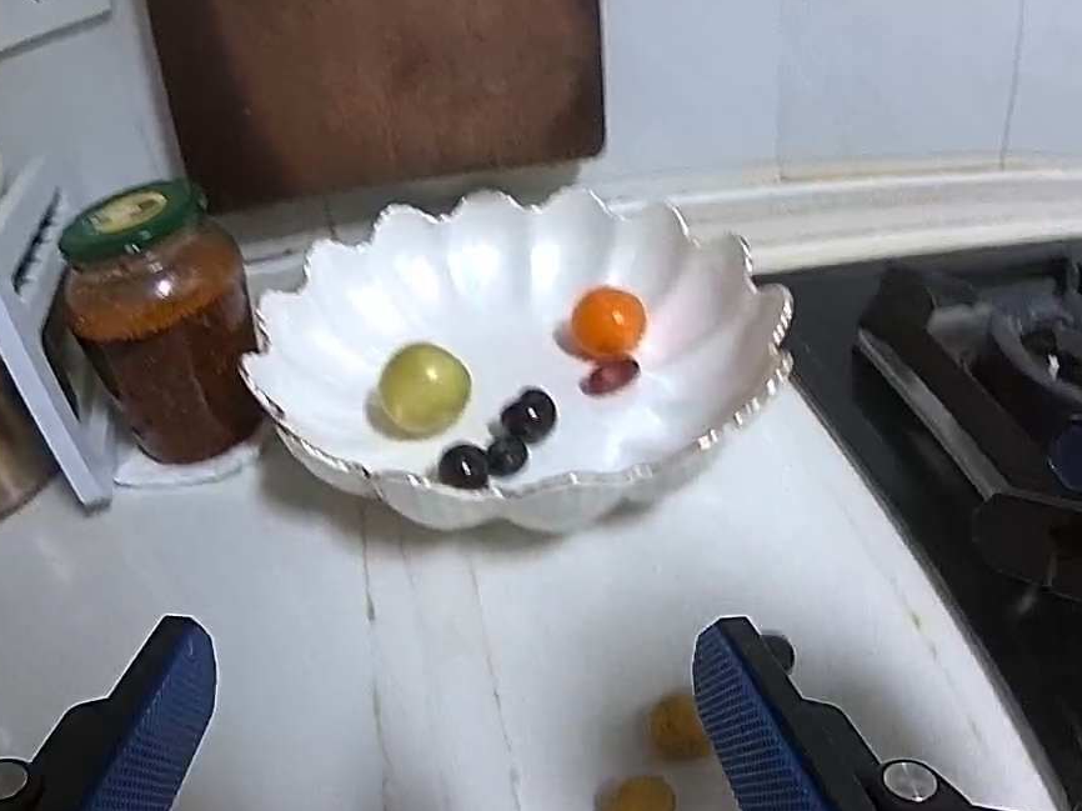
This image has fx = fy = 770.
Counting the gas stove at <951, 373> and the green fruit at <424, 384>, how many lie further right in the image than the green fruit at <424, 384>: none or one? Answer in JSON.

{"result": "one"}

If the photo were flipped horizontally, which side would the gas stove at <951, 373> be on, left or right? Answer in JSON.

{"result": "left"}

